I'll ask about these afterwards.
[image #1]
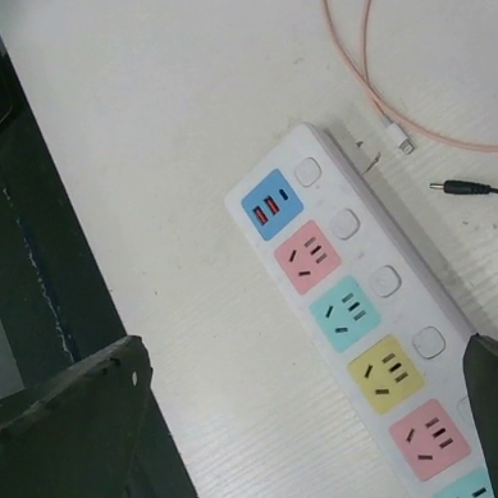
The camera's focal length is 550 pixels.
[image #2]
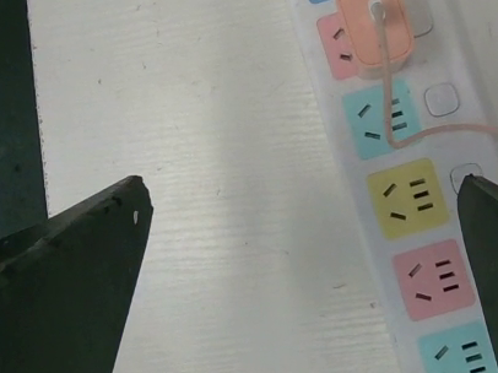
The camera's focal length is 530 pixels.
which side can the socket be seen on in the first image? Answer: Right
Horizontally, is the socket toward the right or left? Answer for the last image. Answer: Right
